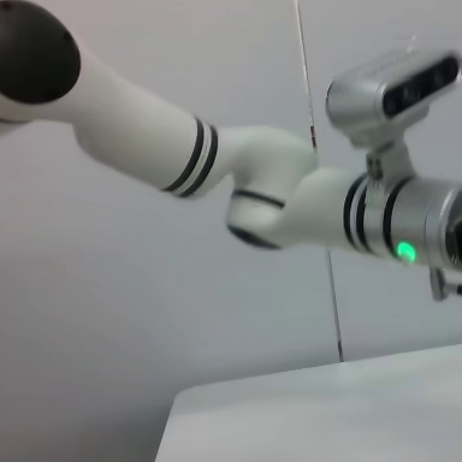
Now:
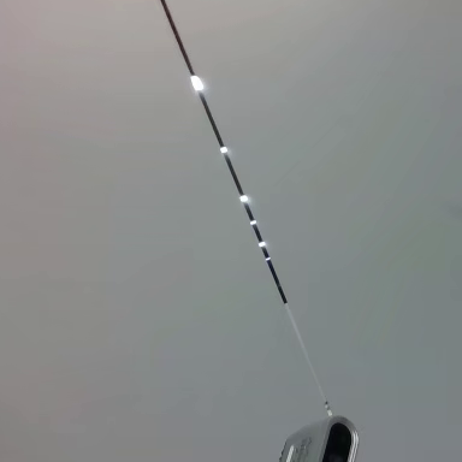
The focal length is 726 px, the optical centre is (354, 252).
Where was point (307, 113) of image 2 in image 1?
out of view
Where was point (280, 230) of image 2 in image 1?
out of view
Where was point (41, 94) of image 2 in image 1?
out of view
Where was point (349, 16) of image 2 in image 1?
out of view
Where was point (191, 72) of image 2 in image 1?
out of view
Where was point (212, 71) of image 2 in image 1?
out of view
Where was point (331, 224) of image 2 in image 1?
out of view
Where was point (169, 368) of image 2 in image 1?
[163, 32]
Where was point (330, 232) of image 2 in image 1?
out of view
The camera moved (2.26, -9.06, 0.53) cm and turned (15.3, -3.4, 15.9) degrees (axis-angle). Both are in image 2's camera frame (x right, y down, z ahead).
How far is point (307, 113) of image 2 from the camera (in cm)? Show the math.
Same point in image 1: out of view, so can't triangulate
Estimated depth ≈ 85.3 cm
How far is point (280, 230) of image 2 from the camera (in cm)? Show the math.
Same point in image 1: out of view, so can't triangulate
Estimated depth ≈ 83.0 cm
